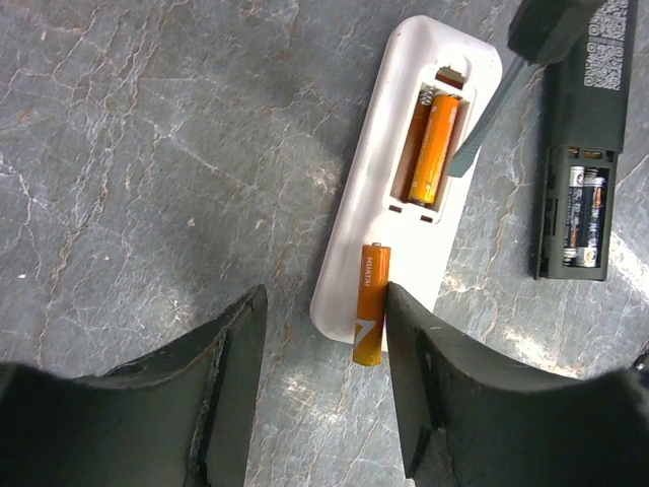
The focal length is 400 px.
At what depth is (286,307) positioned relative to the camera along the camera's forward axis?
166mm

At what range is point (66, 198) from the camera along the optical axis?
14.5 centimetres

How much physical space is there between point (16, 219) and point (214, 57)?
0.309ft

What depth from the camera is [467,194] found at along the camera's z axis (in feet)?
0.592

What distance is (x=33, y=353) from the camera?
0.480ft

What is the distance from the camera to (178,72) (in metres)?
0.151

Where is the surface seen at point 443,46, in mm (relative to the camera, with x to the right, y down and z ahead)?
(43, -76, 151)

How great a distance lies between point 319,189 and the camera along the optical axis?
16.6cm

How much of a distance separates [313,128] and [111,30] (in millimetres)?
82

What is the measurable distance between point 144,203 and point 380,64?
107mm

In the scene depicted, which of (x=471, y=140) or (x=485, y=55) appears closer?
(x=471, y=140)

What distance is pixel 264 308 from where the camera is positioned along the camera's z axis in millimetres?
147

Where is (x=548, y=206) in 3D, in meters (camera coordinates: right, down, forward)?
(0.099, -0.017, 0.181)

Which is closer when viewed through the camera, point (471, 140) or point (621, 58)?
point (471, 140)

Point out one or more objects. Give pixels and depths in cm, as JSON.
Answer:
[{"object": "white remote", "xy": [355, 233], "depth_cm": 15.1}, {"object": "loose battery", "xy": [370, 304], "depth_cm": 14.3}]

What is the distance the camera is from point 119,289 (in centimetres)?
15.1

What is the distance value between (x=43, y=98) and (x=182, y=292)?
8.6 centimetres

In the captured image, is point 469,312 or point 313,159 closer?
point 313,159
